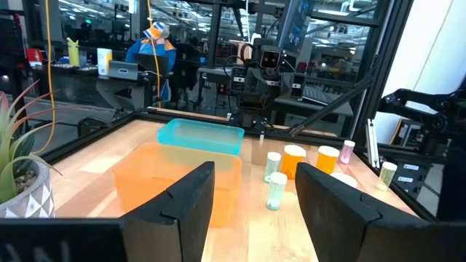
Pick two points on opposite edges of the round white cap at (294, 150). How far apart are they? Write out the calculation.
Real size ≈ 4.5 cm
Edge pixels: (285, 150), (305, 150)
Size in the image = 305 - 285 = 20 px
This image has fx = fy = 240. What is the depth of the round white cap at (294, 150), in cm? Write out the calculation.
Distance = focal length · real size / size in the image = 240 · 4.5 / 20 = 54.0 cm
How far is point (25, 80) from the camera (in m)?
1.93
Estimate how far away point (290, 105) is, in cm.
134.1
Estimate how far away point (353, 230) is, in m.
0.06
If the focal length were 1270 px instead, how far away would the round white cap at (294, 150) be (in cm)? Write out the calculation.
Distance = focal length · real size / size in the image = 1270 · 4.5 / 20 = 285.8 cm
